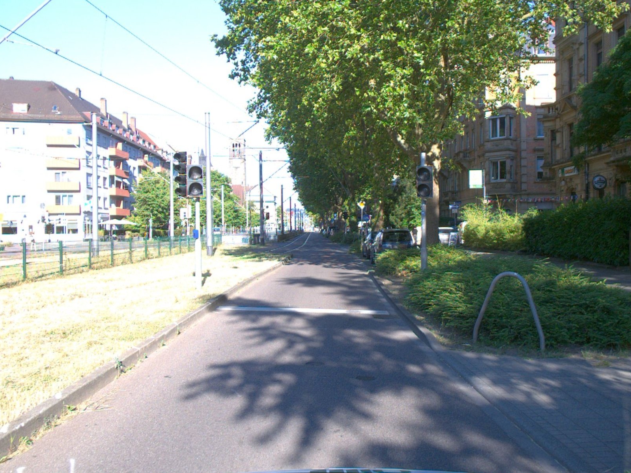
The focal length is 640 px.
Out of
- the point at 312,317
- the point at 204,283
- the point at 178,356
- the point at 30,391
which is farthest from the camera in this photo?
the point at 204,283

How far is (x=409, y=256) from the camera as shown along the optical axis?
783 inches

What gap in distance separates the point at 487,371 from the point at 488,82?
13674 mm

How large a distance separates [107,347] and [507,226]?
28008mm

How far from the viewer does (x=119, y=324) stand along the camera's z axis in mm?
9645

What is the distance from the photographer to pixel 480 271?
423 inches

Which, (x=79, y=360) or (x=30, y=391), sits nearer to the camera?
(x=30, y=391)

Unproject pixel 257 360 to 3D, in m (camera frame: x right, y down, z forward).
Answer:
(-0.67, 1.37, 7.40)

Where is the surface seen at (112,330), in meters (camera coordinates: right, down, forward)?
(-2.74, 1.21, 8.65)

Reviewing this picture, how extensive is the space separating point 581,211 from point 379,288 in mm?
10480

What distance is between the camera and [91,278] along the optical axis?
714 inches

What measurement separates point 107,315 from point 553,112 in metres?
37.2

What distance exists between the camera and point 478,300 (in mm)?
9180

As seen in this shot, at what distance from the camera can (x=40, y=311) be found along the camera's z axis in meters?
11.6

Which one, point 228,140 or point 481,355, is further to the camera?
point 228,140

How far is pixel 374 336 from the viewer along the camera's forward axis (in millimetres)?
9360

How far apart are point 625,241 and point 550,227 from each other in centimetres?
578

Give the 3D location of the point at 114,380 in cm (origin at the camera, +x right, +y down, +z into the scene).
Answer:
(-202, 138, 645)

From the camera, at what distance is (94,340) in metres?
7.88

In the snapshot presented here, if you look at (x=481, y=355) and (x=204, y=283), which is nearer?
(x=481, y=355)

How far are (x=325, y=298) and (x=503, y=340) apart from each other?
18.9 feet

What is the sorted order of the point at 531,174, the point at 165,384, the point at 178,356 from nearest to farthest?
the point at 165,384 < the point at 178,356 < the point at 531,174

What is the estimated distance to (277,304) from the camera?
41.3 ft
